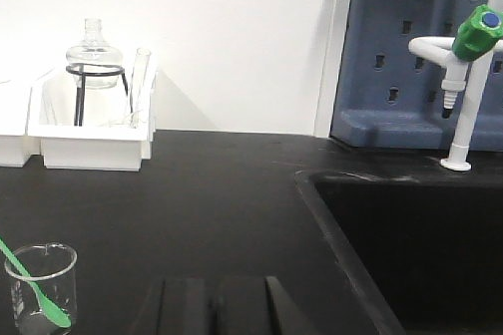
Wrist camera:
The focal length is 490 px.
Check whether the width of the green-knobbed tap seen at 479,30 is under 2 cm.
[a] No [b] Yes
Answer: a
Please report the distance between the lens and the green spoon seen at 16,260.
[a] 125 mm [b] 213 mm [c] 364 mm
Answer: c
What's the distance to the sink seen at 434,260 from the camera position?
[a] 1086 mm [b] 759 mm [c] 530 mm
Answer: b
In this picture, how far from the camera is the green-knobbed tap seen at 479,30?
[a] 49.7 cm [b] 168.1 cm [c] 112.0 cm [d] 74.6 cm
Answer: a
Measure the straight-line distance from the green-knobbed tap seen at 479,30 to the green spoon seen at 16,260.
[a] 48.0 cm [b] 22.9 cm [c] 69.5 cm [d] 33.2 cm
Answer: a
